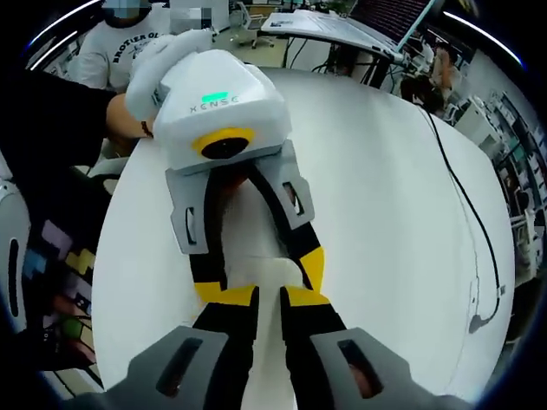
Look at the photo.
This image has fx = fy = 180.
Could you estimate how far the pale case at (271, 277) is from the camera (metres)? Reply in plain English. Answer: Maybe 0.131 m.
How much more remote from the camera is point (388, 105) than point (389, 330) (metres)? Reply in plain English. Answer: By about 0.165 m.
What's the depth of point (347, 257) in this frame (metres)? Reply in plain English. Answer: Roughly 0.167 m from the viewpoint.
